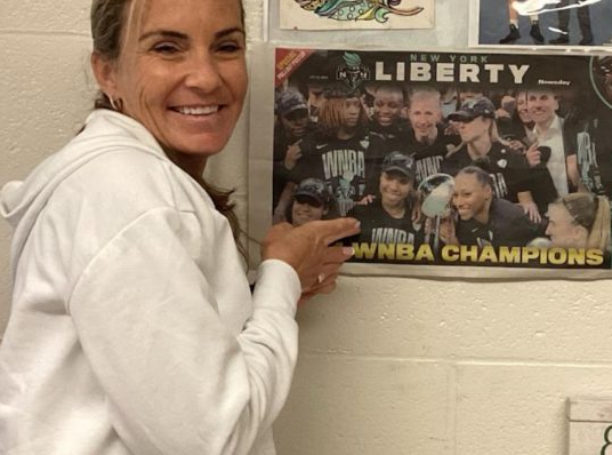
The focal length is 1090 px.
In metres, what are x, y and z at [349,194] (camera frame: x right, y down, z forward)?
(0.06, -0.05, 1.55)

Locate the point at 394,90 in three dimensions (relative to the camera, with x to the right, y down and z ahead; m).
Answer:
(0.12, -0.19, 1.53)

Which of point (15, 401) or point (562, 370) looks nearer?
point (15, 401)

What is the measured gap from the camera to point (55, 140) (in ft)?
5.22

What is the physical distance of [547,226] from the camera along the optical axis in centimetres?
152

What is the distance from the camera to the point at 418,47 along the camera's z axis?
153 centimetres

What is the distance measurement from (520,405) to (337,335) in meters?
0.28

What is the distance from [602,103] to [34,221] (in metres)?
0.79

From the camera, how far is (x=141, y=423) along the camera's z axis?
106cm

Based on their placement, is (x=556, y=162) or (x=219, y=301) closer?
(x=219, y=301)

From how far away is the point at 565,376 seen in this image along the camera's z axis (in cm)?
153

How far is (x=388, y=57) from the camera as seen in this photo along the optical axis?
1529mm

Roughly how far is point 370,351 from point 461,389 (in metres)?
0.14

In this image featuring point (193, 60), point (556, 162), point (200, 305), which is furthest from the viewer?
point (556, 162)

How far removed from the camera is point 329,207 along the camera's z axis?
5.09ft

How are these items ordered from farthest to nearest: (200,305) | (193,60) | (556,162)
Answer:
(556,162), (193,60), (200,305)

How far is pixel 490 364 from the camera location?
5.04ft

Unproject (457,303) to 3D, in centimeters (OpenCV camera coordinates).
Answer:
(21, 11, 154)

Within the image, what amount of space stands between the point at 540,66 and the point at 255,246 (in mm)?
475

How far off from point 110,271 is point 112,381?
0.11 m

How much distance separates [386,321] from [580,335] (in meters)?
0.28

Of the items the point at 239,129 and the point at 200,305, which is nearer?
the point at 200,305

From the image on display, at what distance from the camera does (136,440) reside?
42.4 inches
